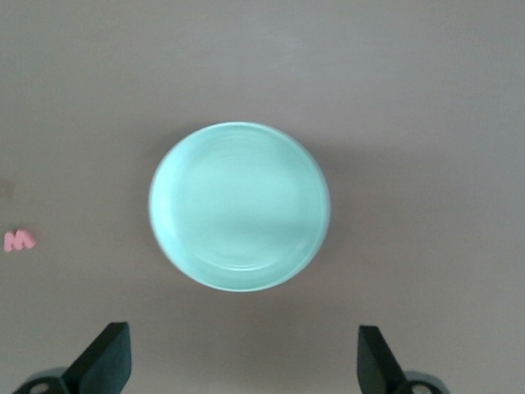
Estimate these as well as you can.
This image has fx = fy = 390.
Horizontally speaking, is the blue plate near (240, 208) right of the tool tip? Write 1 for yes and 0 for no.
0
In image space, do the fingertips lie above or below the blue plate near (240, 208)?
below
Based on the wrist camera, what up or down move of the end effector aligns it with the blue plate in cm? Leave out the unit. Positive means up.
0.7
